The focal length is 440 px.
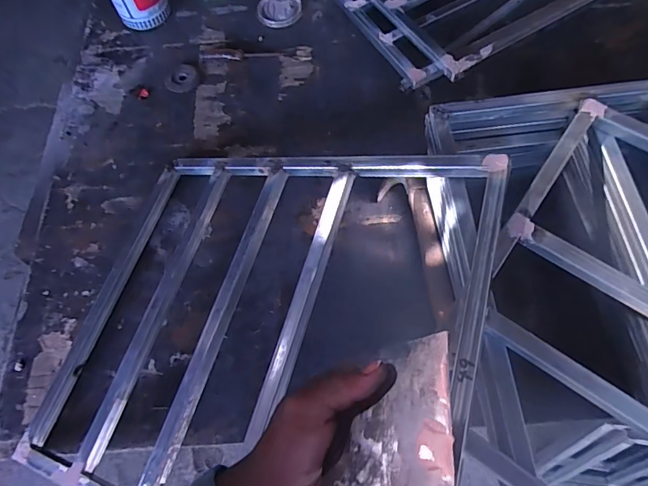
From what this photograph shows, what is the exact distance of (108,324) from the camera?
0.666m

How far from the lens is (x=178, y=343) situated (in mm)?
662

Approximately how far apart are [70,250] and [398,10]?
0.718 m

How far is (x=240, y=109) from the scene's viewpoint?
81.8 centimetres

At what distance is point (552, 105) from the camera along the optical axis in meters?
0.577

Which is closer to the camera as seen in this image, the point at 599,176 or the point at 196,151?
the point at 599,176

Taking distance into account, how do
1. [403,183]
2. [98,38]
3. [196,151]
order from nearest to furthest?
[403,183] → [196,151] → [98,38]

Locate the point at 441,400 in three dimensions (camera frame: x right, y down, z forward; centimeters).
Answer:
(7.6, 10.2, 28.0)

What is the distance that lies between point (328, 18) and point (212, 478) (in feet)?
2.817

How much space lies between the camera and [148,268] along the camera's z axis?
0.699 meters

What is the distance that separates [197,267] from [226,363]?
15.7 centimetres

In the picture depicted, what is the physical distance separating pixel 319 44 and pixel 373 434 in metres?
0.773

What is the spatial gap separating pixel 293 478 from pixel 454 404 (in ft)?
0.578

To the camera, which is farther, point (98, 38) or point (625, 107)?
point (98, 38)

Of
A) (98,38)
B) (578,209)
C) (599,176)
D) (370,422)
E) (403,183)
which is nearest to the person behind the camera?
(370,422)

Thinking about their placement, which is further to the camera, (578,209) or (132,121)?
(132,121)

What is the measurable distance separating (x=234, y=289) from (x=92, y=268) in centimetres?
29.5

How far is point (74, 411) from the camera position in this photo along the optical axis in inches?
24.57

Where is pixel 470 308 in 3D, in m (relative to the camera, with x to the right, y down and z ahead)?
(0.147, 0.066, 0.432)

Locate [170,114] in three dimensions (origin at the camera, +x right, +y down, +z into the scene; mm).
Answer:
(-286, -240, 818)

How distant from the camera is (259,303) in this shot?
662 mm

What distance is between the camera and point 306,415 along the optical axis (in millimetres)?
295

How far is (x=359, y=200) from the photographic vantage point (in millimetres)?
713
